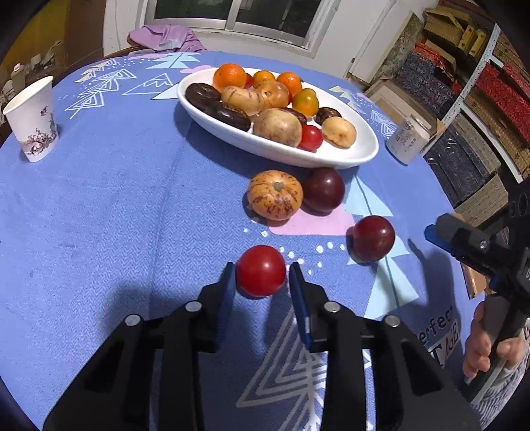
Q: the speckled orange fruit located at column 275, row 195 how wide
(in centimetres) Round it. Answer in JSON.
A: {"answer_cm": 4}
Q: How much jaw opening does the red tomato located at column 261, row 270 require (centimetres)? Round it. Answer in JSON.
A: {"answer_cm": 3}
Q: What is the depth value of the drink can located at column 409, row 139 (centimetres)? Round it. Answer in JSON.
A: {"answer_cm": 28}
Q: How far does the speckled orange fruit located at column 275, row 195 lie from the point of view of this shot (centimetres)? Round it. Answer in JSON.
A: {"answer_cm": 14}
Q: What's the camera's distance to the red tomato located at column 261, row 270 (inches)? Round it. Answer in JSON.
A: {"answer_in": 4}
